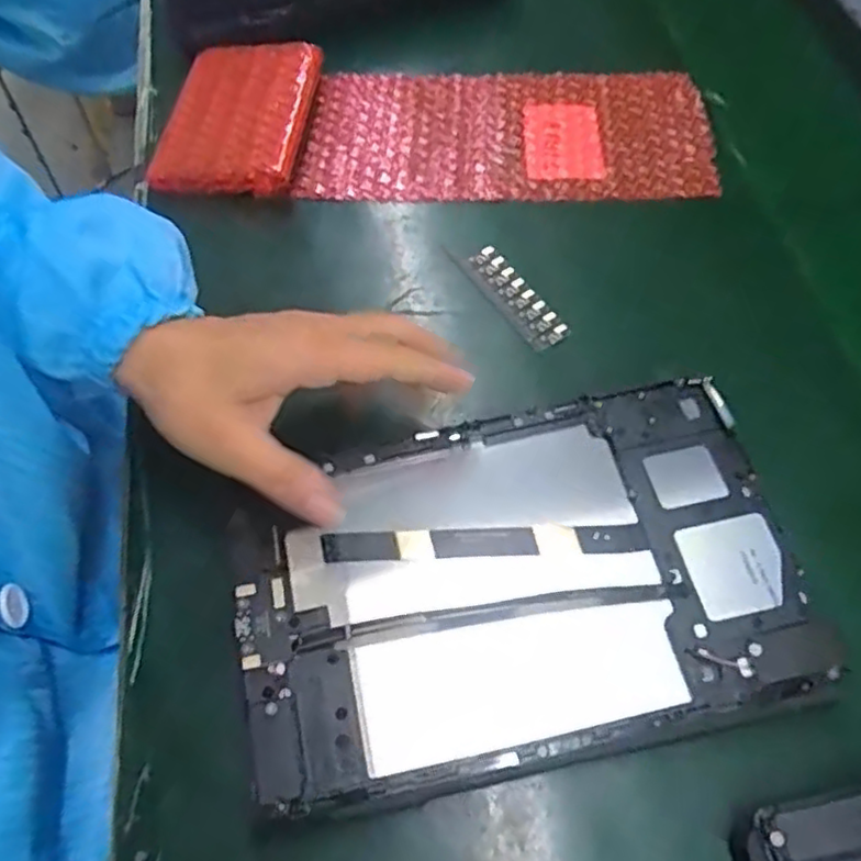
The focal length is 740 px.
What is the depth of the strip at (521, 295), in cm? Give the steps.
Edges: (474, 254), (557, 344)
Actual span ≈ 7.1 cm
Span in the image = √((557 − 474)² + (344 − 254)²) = 122 px
Depth = focal length × actual span / span in the image = 740 × 7.1 / 122 = 43.1 cm
